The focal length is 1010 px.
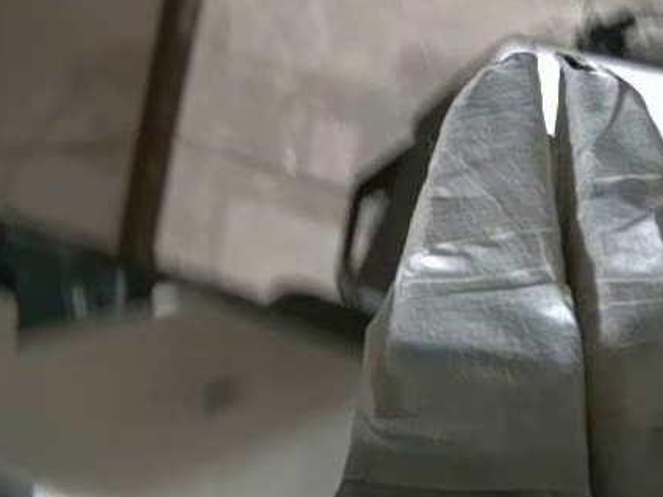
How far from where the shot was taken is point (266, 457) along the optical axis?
0.462 metres

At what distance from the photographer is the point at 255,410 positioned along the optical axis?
1.603ft

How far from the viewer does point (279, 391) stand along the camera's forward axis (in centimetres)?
51.7

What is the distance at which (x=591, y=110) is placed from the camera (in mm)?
106

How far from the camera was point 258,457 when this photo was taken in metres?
0.458

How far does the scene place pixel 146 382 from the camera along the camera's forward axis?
501 mm

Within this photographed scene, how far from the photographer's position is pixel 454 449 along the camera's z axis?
0.262 feet

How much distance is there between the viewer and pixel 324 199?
4.968 ft

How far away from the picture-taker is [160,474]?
42.0 centimetres
